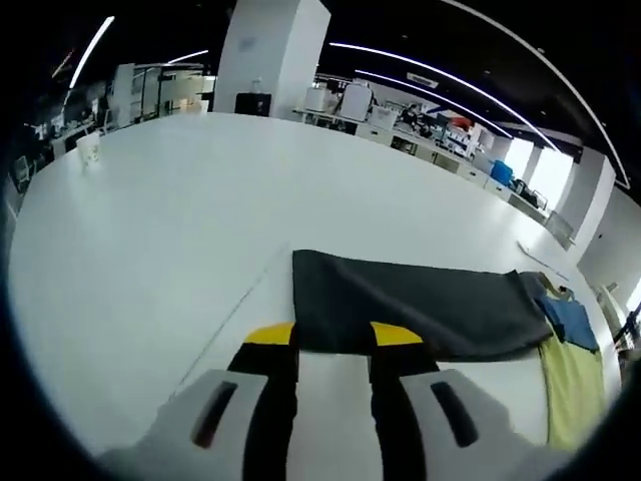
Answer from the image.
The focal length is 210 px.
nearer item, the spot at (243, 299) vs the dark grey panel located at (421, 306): the spot at (243, 299)
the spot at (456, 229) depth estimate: 33.0 cm
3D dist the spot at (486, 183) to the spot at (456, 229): 219.7 cm
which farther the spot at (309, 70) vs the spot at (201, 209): the spot at (309, 70)
